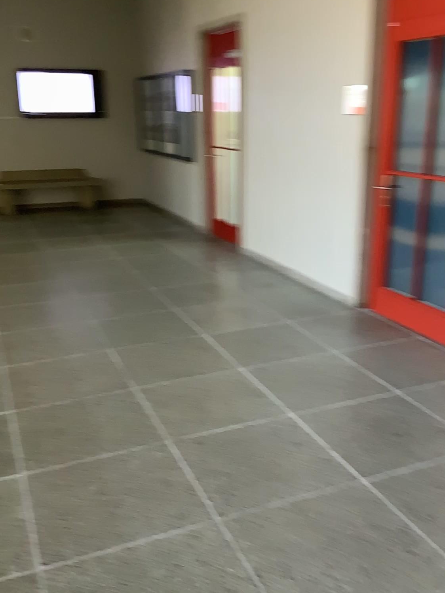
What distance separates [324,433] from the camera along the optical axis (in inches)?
124

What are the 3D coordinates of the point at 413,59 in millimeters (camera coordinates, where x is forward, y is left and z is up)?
(4350, -1321, 1641)

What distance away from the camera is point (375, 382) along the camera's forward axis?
146 inches

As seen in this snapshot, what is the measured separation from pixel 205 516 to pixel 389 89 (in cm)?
332

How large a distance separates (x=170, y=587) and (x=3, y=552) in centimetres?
66

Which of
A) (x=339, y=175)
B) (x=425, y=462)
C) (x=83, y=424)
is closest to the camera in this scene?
(x=425, y=462)

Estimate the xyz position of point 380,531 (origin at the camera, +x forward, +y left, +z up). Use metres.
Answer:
(2.42, -0.61, -0.91)

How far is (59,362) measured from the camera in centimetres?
406

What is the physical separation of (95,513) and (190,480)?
0.43 meters

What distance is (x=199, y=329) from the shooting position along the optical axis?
4.61 m

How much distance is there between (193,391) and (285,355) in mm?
768

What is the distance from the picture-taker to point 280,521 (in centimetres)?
248

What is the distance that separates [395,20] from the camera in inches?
173

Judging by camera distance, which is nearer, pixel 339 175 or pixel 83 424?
pixel 83 424

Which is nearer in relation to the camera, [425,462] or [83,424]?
[425,462]

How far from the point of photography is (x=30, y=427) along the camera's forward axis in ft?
10.7

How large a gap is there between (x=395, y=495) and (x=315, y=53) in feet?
11.5

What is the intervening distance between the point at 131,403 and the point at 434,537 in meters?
1.76

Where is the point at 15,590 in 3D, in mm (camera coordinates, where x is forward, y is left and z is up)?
(2164, 705, -1004)

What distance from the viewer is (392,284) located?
492 centimetres

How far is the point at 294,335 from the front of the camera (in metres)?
4.47

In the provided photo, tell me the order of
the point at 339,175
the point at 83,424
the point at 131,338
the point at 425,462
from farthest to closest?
the point at 339,175 → the point at 131,338 → the point at 83,424 → the point at 425,462
